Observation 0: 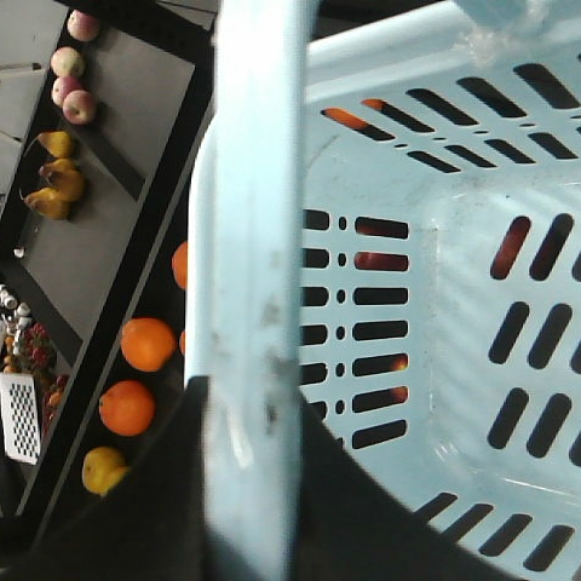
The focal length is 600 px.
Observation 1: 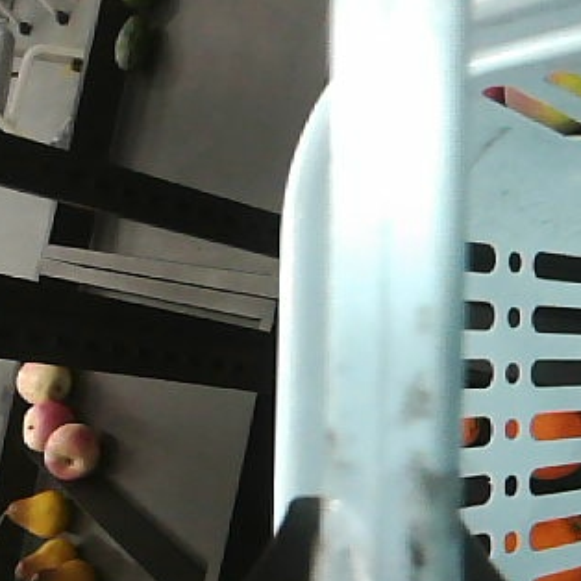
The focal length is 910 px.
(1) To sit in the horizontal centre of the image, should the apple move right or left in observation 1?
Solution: right
